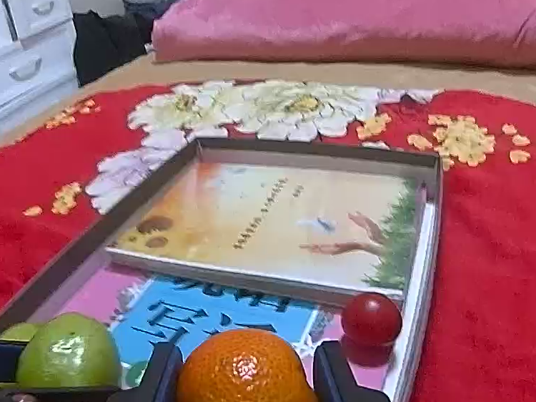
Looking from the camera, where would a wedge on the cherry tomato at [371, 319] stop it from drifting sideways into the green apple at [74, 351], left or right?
left

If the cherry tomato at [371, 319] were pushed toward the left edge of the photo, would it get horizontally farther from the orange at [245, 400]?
no

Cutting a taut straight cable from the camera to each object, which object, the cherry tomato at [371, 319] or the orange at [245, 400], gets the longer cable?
the cherry tomato

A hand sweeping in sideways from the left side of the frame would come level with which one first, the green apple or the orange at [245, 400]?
the green apple

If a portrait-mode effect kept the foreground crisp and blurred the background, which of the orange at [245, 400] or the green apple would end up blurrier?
the green apple

